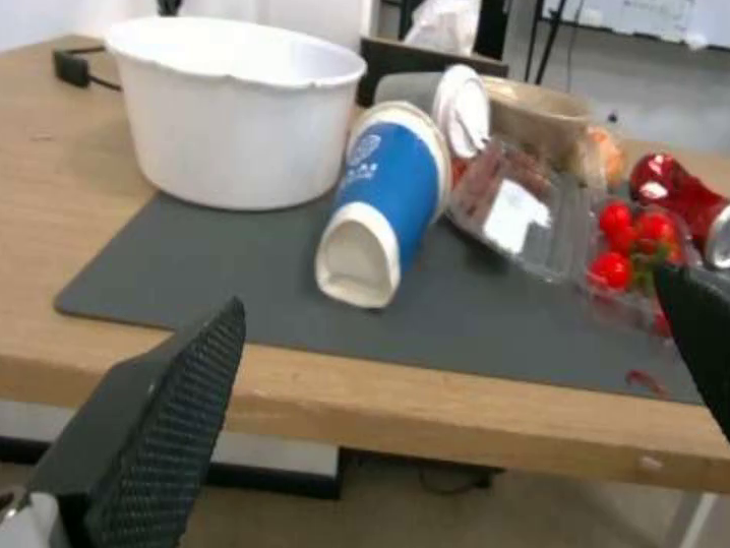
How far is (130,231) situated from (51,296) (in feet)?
0.245

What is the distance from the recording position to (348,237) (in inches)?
12.06

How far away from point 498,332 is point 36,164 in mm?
390

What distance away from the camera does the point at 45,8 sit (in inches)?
31.75

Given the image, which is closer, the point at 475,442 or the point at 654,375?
the point at 475,442

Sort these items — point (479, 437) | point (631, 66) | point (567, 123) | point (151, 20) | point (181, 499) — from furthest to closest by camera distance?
1. point (631, 66)
2. point (567, 123)
3. point (151, 20)
4. point (479, 437)
5. point (181, 499)

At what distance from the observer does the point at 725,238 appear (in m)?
0.420

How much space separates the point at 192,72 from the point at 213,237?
8.7 cm

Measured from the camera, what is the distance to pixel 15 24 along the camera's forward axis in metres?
0.817

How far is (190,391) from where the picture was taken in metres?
0.090

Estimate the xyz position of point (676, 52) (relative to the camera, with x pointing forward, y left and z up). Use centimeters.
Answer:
(266.8, -180.0, 95.7)

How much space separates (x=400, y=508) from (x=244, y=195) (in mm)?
879

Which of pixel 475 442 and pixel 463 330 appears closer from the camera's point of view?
pixel 475 442

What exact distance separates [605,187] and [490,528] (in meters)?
0.792

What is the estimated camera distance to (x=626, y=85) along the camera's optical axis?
9.003 feet

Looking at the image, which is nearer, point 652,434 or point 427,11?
point 652,434

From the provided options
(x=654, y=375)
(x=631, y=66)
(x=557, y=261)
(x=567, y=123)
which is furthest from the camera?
(x=631, y=66)

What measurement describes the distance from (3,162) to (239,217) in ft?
0.663

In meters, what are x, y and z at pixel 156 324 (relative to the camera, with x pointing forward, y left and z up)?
(0.285, 0.115, -0.021)

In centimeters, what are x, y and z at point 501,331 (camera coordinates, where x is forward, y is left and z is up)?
(31.8, -9.0, -2.9)

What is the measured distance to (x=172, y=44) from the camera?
1.603 ft

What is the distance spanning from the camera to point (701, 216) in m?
0.435

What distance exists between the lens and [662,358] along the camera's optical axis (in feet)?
1.018
